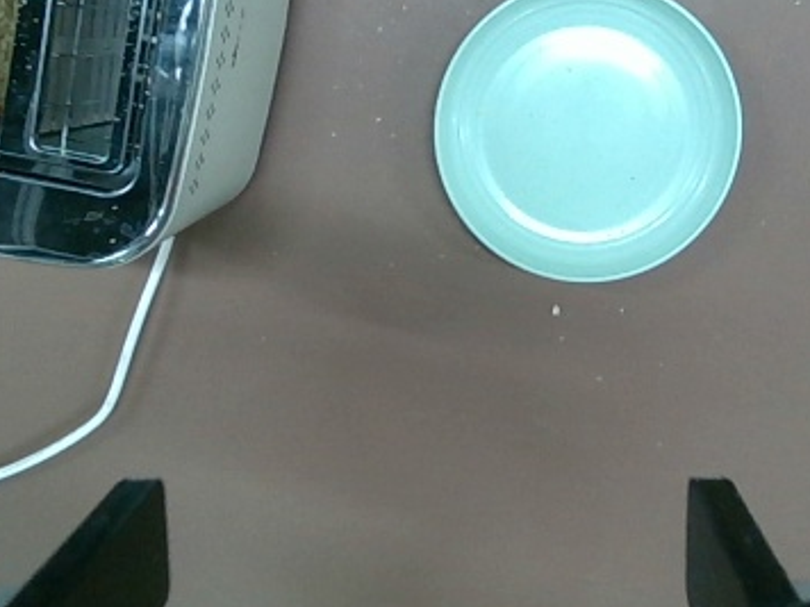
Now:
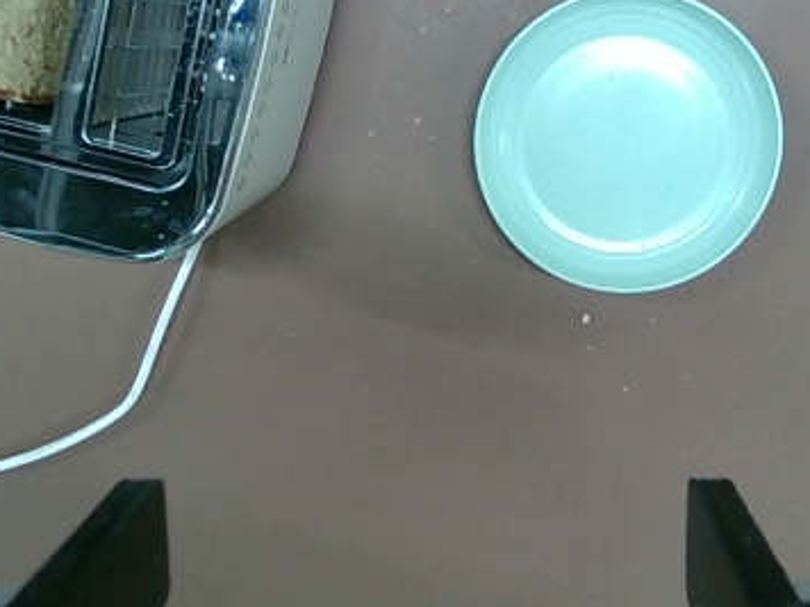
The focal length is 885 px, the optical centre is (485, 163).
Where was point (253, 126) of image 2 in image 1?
[202, 128]
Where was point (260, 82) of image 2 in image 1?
[206, 85]
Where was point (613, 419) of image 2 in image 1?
[588, 409]
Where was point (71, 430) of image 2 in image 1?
[49, 442]
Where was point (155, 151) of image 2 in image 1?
[103, 156]
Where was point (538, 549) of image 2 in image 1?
[519, 542]
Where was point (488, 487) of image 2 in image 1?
[466, 483]
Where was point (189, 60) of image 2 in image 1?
[133, 64]
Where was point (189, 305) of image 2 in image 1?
[161, 313]
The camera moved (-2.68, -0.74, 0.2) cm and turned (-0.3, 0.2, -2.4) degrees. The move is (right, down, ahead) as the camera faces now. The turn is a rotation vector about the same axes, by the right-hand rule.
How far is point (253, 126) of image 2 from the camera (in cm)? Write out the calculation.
Same point in image 1: (202, 128)
Lens distortion: small
With the camera's turn undone = (202, 128) rotated by (0.3, -0.2, 2.4) degrees = (200, 111)
Disparity in x = 200 - 253 = -53 px
Pixels from centre = 200 - 485 = -285 px
Depth = (focal length * move right - pixels from centre * move ahead) / disparity = (885 * (-2.68) - (-285) * 0.2) / (-53) = (-2371.8 - (-57)) / (-53) = -2314.8 / (-53) = 43.7 cm
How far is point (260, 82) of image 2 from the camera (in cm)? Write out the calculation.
Same point in image 1: (206, 85)
Lens distortion: small
With the camera's turn undone = (206, 85) rotated by (0.3, -0.2, 2.4) degrees = (206, 69)
Disparity in x = 206 - 260 = -54 px
Pixels from centre = 206 - 485 = -279 px
Depth = (focal length * move right - pixels from centre * move ahead) / disparity = (885 * (-2.68) - (-279) * 0.2) / (-54) = (-2371.8 - (-55.8)) / (-54) = -2316 / (-54) = 42.9 cm
